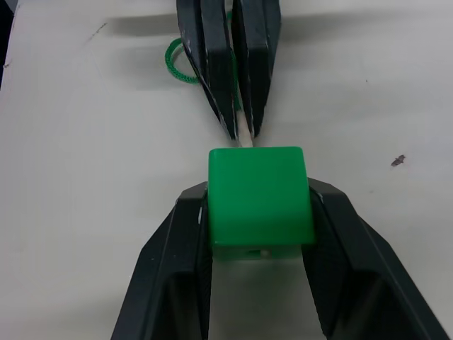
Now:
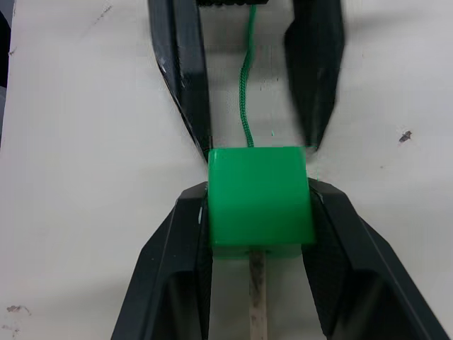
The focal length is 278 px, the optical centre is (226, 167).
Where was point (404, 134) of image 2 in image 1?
[397, 158]
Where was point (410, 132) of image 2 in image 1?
[403, 156]
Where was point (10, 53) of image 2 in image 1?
[5, 66]
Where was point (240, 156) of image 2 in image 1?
moved
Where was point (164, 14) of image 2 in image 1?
moved
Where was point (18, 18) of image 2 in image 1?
[16, 32]
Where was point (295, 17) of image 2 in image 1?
moved
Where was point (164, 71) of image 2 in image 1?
moved
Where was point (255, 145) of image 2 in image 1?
hidden
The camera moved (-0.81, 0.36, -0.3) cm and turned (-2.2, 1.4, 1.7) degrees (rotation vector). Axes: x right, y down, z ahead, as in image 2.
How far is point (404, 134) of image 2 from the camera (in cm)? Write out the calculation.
Match in image 1: (397, 158)
Lens distortion: small
With the camera's turn undone = (397, 158) rotated by (2.2, -1.4, -1.7) degrees = (388, 143)
Shift in x = 388 - 404 = -16 px
Pixels from centre = 388 - 226 = 162 px
Depth = (focal length · move right - pixels from centre · move ahead) / shift = (278 · (-0.81) - 162 · (-0.3)) / (-16) = (-225.18 - (-48.6)) / (-16) = -176.58 / (-16) = 11.0 cm
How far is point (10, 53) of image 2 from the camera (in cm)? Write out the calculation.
Match in image 1: (5, 66)
Lens distortion: small
With the camera's turn undone = (5, 66) rotated by (2.2, -1.4, -1.7) degrees = (-13, 59)
Shift in x = -13 - 10 = -23 px
Pixels from centre = -13 - 226 = -239 px
Depth = (focal length · move right - pixels from centre · move ahead) / shift = (278 · (-0.81) - (-239) · (-0.3)) / (-23) = (-225.18 - 71.7) / (-23) = -296.88 / (-23) = 12.9 cm
